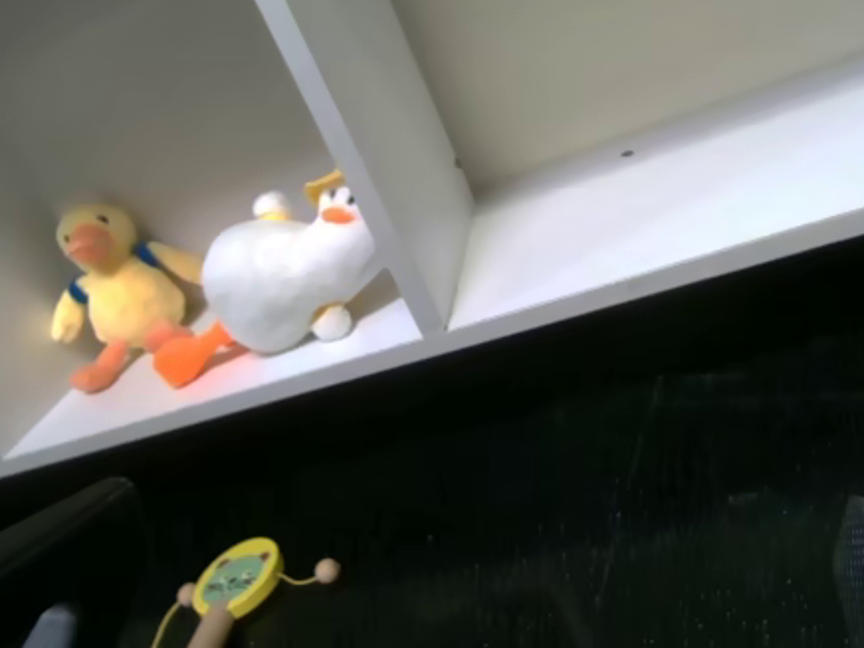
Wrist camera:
If the image were flipped so that up becomes down, which side of the white goose plush at (288, 268) would the yellow duck plush at (125, 294) be on, left or right? left
Would moving the gripper right in the camera's view bring it closer to the yellow duck plush at (125, 294)? no
If the white goose plush at (288, 268) were pushed to the right in the image, would it end up nearer the photo's centre? yes
